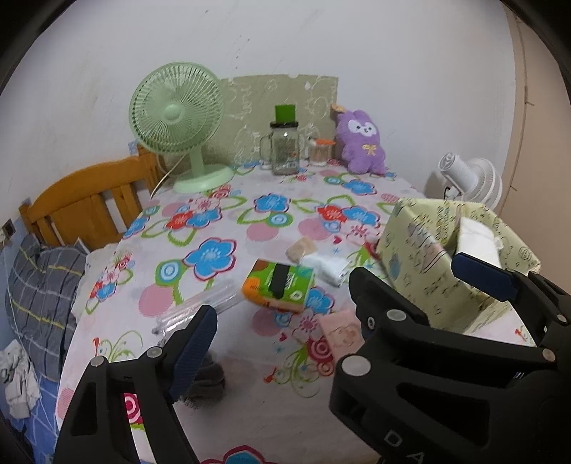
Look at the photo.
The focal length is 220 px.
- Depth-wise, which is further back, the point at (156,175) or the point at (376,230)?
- The point at (156,175) is deeper.
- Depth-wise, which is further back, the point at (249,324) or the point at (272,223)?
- The point at (272,223) is deeper.
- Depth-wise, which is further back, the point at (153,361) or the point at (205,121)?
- The point at (205,121) is deeper.
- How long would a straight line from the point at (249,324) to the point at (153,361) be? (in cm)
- ~16.9 cm
